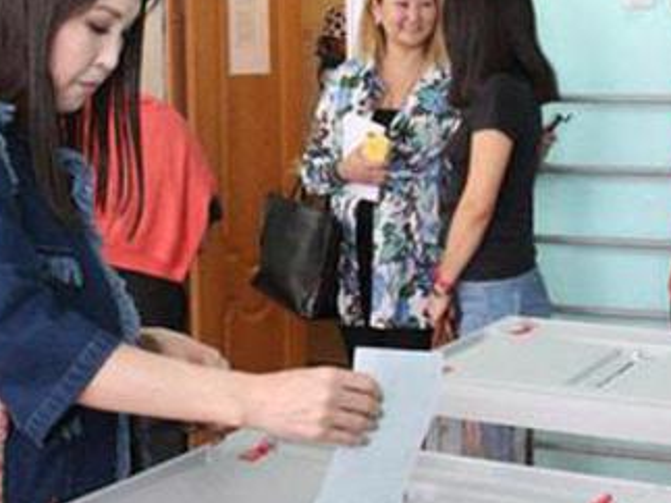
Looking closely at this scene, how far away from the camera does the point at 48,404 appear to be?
4.67 ft

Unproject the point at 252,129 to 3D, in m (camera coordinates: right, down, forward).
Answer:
(-0.27, -0.39, 5.13)

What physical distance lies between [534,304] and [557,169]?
541mm

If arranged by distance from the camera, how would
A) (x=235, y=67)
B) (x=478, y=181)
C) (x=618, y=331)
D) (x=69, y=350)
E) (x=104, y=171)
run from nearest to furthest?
(x=69, y=350) → (x=104, y=171) → (x=618, y=331) → (x=478, y=181) → (x=235, y=67)

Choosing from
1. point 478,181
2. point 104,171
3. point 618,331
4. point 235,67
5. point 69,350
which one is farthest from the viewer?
point 235,67

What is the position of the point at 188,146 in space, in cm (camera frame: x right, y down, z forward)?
(-34, -24, 367)

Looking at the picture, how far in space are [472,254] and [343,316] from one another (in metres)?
0.54

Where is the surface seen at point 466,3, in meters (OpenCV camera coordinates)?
(0.27, -0.51, 3.29)

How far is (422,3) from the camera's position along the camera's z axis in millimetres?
3789

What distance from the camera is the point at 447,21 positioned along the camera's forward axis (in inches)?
131

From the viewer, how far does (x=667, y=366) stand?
2.24 m

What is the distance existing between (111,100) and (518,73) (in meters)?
1.73

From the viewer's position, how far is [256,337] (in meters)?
5.19

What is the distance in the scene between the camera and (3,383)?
1421mm

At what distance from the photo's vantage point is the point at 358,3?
4906 mm

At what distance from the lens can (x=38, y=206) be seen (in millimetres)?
1528

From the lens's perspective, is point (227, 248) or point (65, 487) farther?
point (227, 248)

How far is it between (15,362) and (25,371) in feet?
0.04

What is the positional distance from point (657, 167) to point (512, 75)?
1.87ft

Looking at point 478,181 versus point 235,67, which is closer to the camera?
point 478,181

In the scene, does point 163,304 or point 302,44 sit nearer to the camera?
point 163,304

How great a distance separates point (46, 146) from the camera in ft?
4.97

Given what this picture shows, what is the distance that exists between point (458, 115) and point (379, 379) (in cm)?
228
